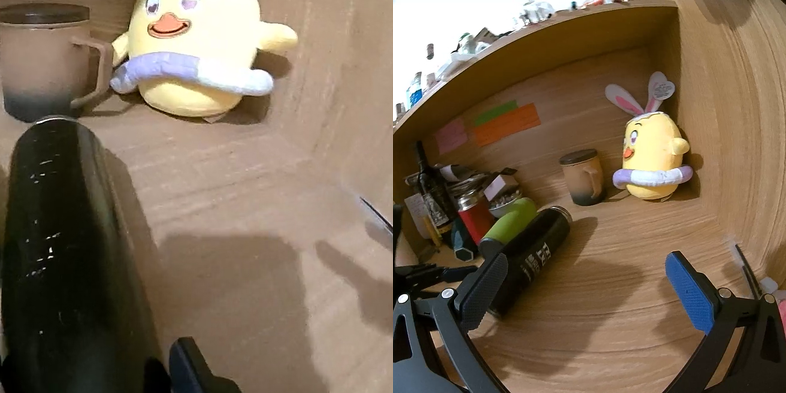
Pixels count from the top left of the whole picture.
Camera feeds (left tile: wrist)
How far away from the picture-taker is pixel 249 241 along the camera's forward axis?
262 mm

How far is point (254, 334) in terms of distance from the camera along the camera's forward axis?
7.73 inches

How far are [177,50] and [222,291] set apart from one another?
0.767 feet

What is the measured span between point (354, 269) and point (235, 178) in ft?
0.423

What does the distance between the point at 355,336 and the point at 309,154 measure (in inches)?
9.56

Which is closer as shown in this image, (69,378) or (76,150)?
(69,378)

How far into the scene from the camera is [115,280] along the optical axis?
0.394ft

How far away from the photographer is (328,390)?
0.176 metres

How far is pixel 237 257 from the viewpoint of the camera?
245mm

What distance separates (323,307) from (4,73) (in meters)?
0.339

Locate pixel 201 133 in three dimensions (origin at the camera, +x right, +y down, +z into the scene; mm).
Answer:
(7, -67, 391)

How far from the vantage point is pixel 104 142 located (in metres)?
0.333

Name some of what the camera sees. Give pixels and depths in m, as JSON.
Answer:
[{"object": "wooden shelf floor", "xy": [236, 250], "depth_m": 0.251}]

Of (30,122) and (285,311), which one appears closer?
(285,311)

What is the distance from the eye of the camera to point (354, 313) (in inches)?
9.07

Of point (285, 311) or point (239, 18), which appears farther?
point (239, 18)

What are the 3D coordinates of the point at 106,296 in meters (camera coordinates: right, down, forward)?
(-0.028, 0.031, 0.111)

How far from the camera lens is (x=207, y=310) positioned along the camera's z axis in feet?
0.661
